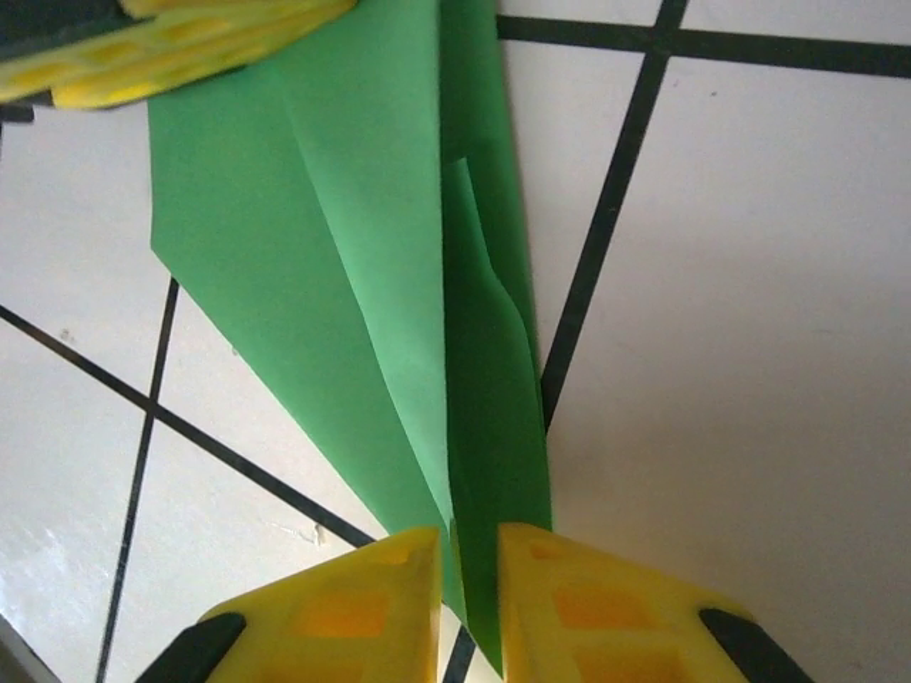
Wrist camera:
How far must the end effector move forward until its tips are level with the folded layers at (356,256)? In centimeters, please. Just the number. 3.6
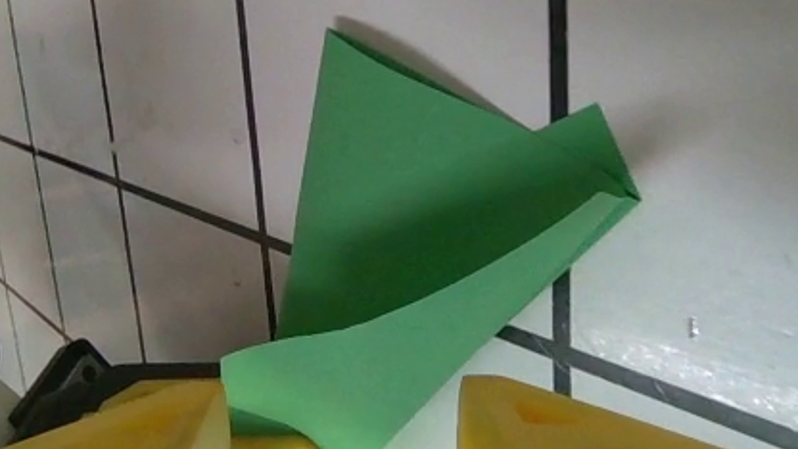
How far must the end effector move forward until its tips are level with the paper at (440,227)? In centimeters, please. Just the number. 6.9
